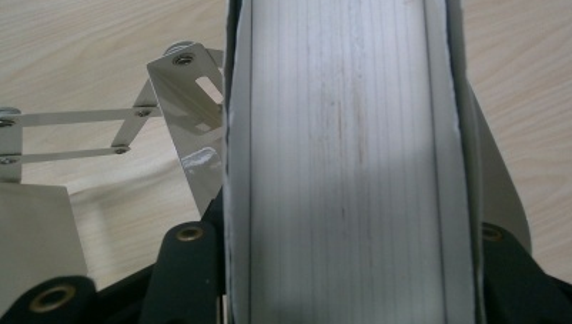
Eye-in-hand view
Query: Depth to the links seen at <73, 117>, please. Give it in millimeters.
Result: 147
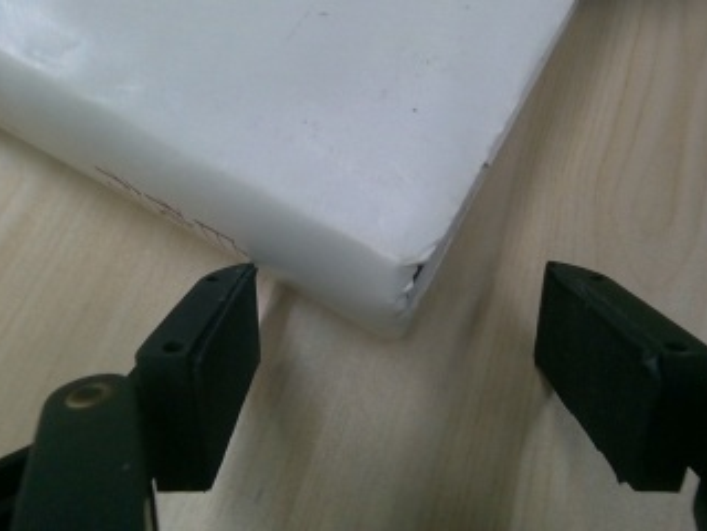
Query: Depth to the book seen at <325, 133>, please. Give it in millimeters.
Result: 82
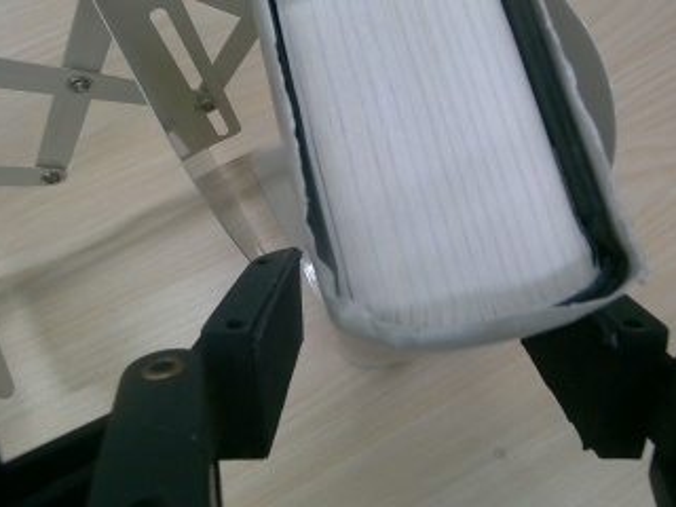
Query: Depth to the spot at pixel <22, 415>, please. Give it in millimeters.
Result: 254
